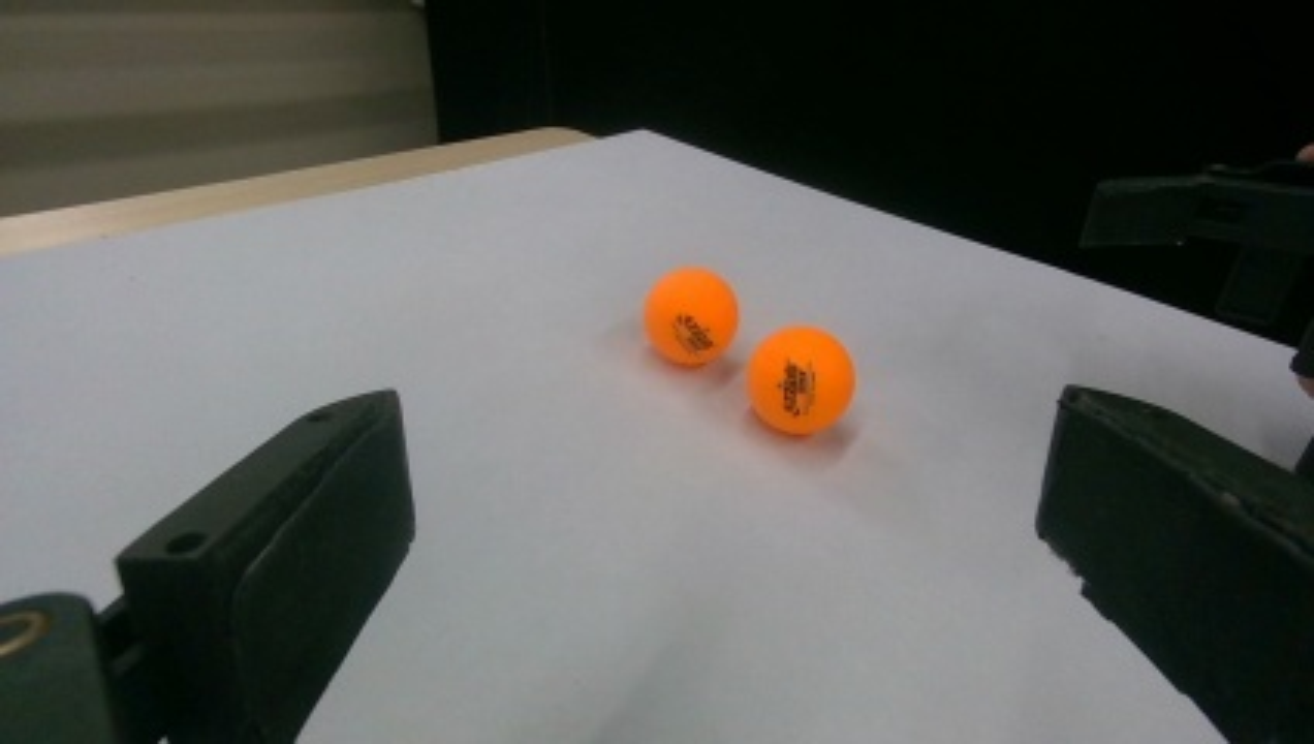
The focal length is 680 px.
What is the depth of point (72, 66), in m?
1.125
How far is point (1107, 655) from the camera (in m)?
0.193
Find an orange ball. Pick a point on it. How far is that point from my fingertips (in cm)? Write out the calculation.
Where the fingertips would meet: pixel (714, 416), depth ≈ 11.4 cm
Orange ball: pixel (801, 364), depth ≈ 23.5 cm
Ahead = object depth - fingertip depth = 23.5 - 11.4 = 12.1 cm
Right of the fingertips ≈ 4.1 cm
Down from the fingertips ≈ -1.0 cm
Distance = √(ahead² + right² + down²) = √(12.1² + 4.1² + (-1.0)²) = 12.8 cm
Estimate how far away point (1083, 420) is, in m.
0.079
